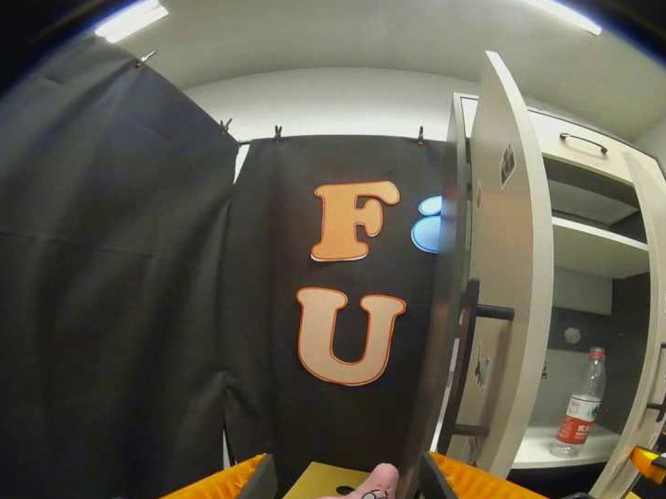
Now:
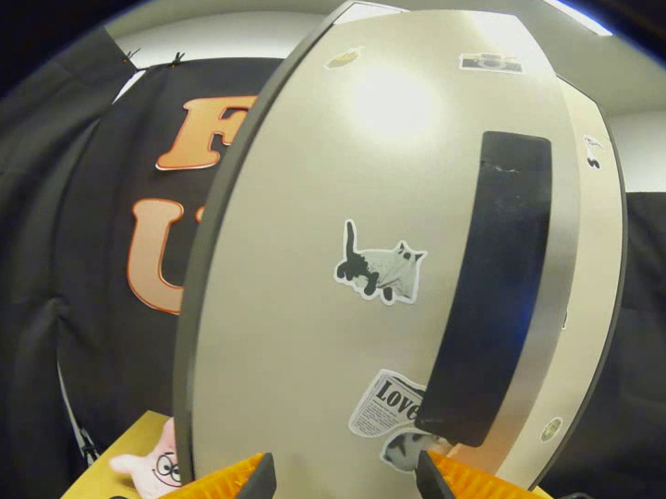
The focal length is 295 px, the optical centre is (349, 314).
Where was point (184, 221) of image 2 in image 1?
[349, 308]
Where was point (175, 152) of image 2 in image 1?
[325, 243]
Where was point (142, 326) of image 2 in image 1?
[313, 396]
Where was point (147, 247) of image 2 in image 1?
[316, 329]
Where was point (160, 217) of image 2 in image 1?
[326, 304]
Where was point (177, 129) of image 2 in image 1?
[319, 219]
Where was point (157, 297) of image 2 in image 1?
[330, 372]
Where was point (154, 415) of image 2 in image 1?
[319, 465]
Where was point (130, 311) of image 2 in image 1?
[299, 384]
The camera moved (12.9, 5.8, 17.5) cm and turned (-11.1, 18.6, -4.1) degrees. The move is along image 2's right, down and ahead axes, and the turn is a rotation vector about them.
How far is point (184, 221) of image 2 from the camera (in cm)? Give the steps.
Match in image 1: (349, 308)
Lens distortion: too large to triangulate
Estimated depth ≈ 56.6 cm
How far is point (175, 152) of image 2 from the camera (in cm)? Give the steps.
Match in image 1: (325, 243)
Lens distortion: too large to triangulate
Estimated depth ≈ 53.1 cm
